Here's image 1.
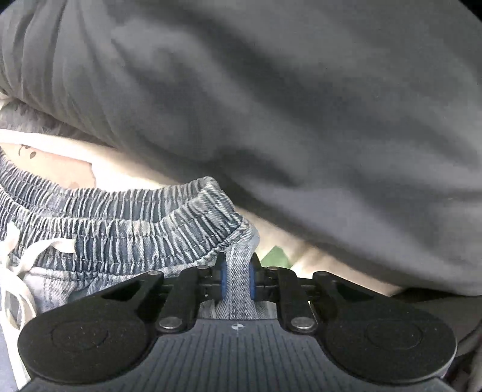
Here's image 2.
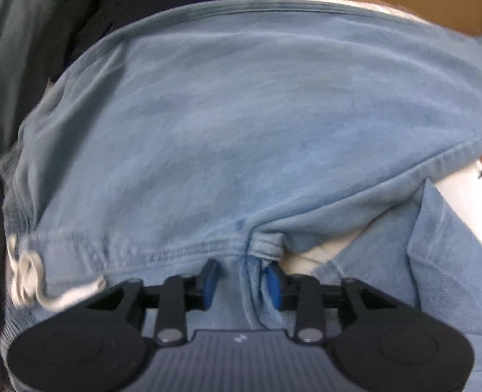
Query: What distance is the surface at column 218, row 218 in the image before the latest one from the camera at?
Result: 0.135 m
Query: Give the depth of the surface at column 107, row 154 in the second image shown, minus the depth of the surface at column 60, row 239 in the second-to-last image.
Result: 0.041 m
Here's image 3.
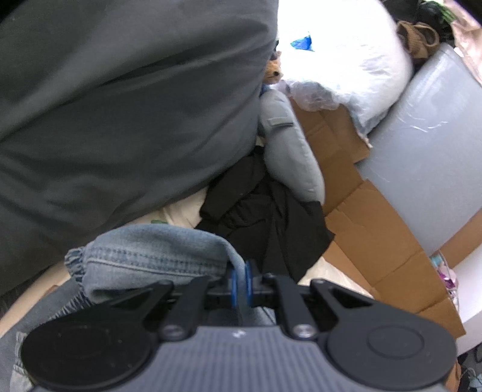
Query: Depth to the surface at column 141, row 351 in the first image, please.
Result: 0.043 m
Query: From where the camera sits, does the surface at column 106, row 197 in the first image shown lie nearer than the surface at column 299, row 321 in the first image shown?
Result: no
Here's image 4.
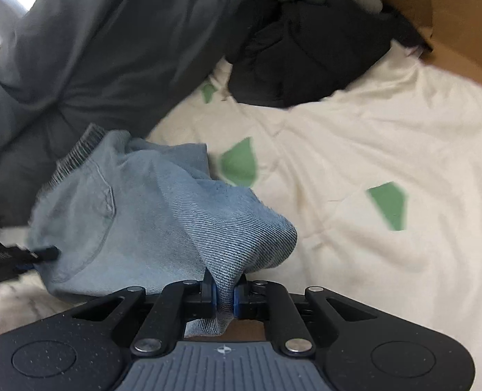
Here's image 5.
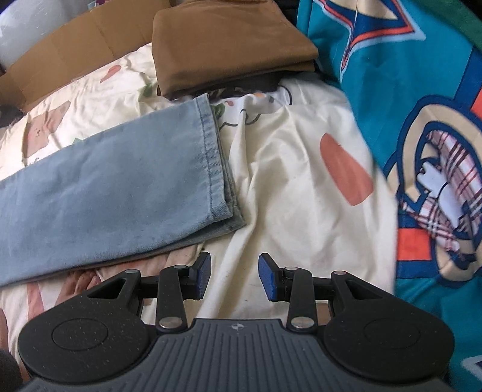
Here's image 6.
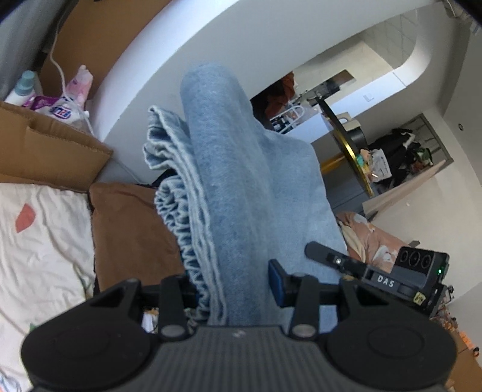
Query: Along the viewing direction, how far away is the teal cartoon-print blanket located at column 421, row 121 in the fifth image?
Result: 0.187 m
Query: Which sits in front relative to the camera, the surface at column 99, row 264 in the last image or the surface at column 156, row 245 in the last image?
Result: the surface at column 99, row 264 in the last image
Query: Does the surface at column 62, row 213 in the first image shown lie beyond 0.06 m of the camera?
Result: yes
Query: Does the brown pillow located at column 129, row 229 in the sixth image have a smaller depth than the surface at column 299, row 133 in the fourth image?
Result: no
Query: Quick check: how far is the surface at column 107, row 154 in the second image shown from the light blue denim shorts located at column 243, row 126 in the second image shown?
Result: 0.110 m
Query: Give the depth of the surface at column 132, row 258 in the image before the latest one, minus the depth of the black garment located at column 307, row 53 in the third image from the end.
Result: -0.087 m
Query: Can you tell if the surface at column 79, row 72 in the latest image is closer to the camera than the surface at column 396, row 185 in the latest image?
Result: yes
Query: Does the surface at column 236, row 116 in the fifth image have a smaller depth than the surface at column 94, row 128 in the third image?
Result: no
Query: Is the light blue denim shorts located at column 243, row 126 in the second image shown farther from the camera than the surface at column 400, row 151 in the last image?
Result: no
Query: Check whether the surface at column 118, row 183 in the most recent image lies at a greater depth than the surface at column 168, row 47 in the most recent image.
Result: yes
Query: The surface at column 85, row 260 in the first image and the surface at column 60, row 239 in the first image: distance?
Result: 0.026 m
